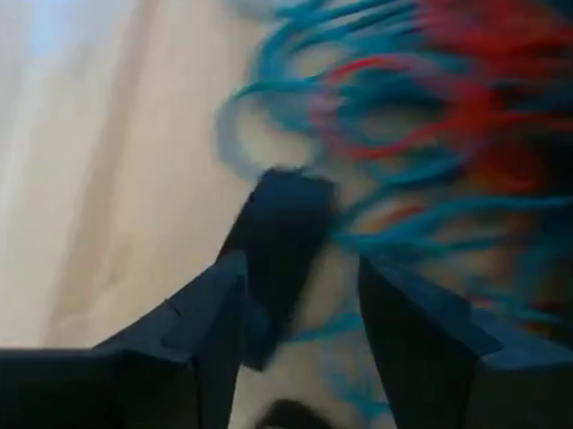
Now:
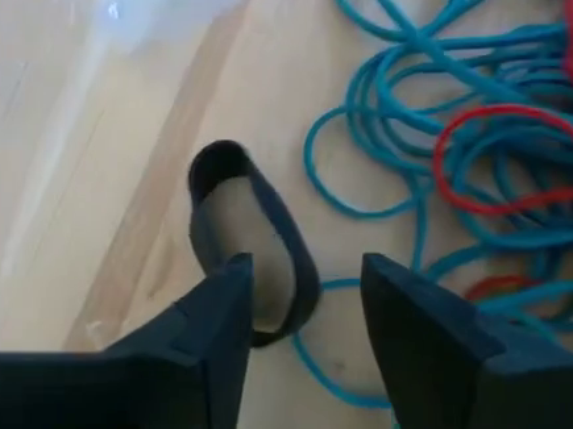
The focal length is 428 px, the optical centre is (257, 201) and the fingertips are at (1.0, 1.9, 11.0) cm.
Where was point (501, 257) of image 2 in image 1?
[401, 192]
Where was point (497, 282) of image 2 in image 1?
[401, 214]
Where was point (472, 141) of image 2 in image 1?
[359, 95]
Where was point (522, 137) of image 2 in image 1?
[398, 83]
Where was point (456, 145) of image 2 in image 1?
[347, 101]
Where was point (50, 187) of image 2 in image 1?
[12, 201]
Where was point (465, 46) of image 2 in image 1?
[346, 12]
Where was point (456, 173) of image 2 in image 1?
[349, 125]
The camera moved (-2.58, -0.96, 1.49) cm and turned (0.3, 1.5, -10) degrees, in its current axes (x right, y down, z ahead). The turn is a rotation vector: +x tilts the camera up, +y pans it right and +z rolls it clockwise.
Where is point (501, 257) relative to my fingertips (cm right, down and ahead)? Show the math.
Match in image 1: (401, 192)
Lens distortion: small
Corrected for the turn = (401, 192) rotated by (-0.3, -1.5, 10) degrees = (388, 218)
Parallax in x = 388 - 501 = -113 px
Pixels from centre = 388 - 257 = 131 px
Depth = (focal length * move right - pixels from centre * move ahead) / parallax = (428 * (-2.58) - 131 * 1.49) / (-113) = (-1104.24 - 195.19) / (-113) = -1299.43 / (-113) = 11.5 cm
Right of the camera = (x - centre x) * depth / focal length = (501 - 257) * 11.5 / 428 = 6.6 cm
Down from the camera = (y - centre y) * depth / focal length = (257 - 201) * 11.5 / 428 = 1.5 cm
From the fingertips = (right, down, depth) - fingertips = (6.6, 1.5, 11.5) - (1.0, 1.9, 11.0) = (5.6, -0.4, 0.5) cm
Would the fingertips close on that exact spot? no
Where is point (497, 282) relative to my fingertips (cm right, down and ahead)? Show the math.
Match in image 1: (401, 214)
Lens distortion: small
Corrected for the turn = (401, 214) rotated by (-0.3, -1.5, 10) degrees = (384, 240)
Parallax in x = 384 - 497 = -113 px
Pixels from centre = 384 - 257 = 127 px
Depth = (focal length * move right - pixels from centre * move ahead) / parallax = (428 * (-2.58) - 127 * 1.49) / (-113) = (-1104.24 - 189.23) / (-113) = -1293.47 / (-113) = 11.4 cm
Right of the camera = (x - centre x) * depth / focal length = (497 - 257) * 11.4 / 428 = 6.4 cm
Down from the camera = (y - centre y) * depth / focal length = (282 - 201) * 11.4 / 428 = 2.2 cm
From the fingertips = (right, down, depth) - fingertips = (6.4, 2.2, 11.4) - (1.0, 1.9, 11.0) = (5.4, 0.3, 0.4) cm
Would the fingertips close on that exact spot? no
